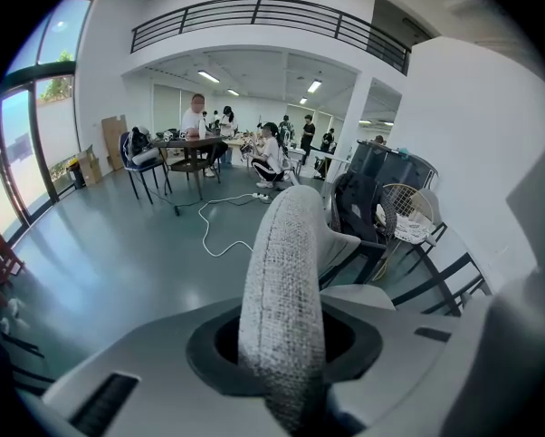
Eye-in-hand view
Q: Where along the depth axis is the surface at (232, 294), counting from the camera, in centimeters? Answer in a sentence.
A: The picture puts the surface at (232, 294) at a depth of 73.0 cm.
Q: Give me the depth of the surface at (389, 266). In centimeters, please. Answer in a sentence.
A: Seen from the camera, the surface at (389, 266) lies at a depth of 109.4 cm.
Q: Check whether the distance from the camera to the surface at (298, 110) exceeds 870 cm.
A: No.
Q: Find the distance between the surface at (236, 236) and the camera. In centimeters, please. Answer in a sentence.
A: Along the camera's viewing axis, the surface at (236, 236) is 113.3 cm out.
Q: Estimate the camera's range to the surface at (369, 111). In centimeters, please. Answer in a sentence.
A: Along the camera's viewing axis, the surface at (369, 111) is 372.9 cm out.
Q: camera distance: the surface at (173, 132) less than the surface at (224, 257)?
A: No.
